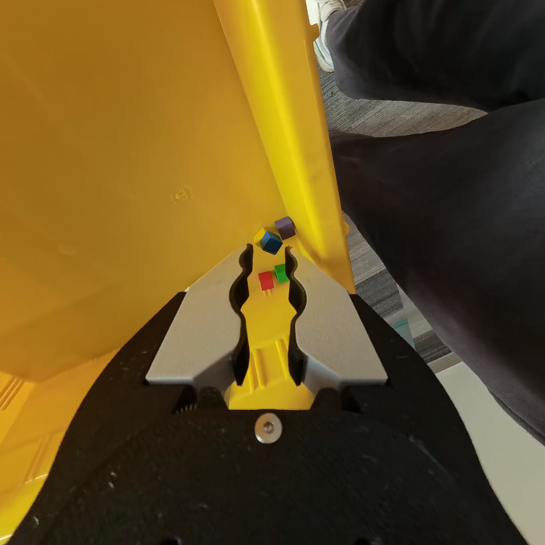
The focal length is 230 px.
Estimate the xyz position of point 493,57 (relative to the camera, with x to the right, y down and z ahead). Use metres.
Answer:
(0.229, -0.223, 0.237)

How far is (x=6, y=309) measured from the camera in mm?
154

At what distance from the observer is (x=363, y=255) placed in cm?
119.3

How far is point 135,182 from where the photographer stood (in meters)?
0.13

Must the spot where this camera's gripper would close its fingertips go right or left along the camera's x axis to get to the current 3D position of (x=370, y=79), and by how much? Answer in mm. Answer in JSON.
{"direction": "right", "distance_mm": 185}

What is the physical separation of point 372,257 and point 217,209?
3.968 feet

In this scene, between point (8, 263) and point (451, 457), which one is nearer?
point (451, 457)

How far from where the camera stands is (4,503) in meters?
0.14

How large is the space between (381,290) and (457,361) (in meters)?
1.43

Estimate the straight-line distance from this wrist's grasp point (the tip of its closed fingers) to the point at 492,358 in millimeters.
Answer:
212

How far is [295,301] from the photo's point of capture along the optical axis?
108mm

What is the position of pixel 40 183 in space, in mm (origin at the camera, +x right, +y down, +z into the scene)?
(-119, -46, 117)

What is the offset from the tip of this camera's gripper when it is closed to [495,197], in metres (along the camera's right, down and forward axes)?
(0.184, -0.047, 0.036)

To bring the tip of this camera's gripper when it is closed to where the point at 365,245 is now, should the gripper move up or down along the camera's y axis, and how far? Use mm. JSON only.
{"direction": "up", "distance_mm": 122}

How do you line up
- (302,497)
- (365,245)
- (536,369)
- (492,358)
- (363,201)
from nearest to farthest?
(302,497)
(536,369)
(492,358)
(363,201)
(365,245)

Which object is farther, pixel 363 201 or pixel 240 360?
pixel 363 201

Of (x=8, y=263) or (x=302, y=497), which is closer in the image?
(x=302, y=497)

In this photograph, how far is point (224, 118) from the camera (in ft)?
0.39

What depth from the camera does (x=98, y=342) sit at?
7.48 inches

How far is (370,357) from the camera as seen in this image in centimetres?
7.0

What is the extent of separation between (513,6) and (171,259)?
37.7 cm

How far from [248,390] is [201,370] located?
0.09 meters

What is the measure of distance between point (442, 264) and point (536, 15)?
22.5 centimetres

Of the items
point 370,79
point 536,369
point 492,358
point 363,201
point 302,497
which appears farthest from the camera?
point 370,79

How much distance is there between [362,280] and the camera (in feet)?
4.27

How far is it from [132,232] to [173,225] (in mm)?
25

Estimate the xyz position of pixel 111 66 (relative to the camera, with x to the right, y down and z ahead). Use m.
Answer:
(-0.069, -0.088, 0.098)
